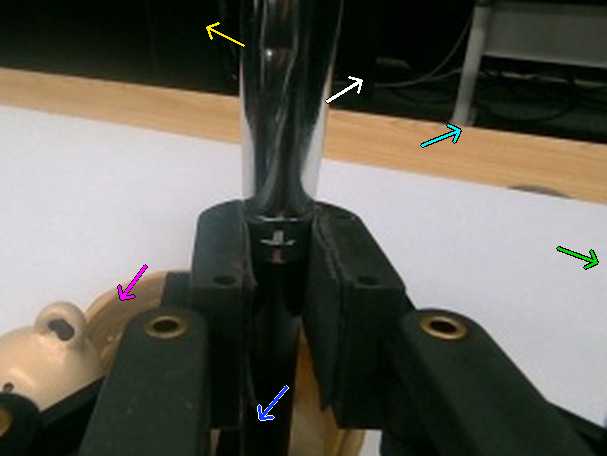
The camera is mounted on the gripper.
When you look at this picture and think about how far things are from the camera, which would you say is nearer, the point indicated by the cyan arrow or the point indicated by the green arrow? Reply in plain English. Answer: The point indicated by the green arrow, by the look of it.
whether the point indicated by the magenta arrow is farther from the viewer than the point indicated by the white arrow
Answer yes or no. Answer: No.
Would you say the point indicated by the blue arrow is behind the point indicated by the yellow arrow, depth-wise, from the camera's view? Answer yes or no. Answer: No.
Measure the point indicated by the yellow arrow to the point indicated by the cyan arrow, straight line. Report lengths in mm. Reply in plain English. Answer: approx 1265 mm
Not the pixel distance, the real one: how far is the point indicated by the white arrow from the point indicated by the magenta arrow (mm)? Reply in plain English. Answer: ~1627 mm
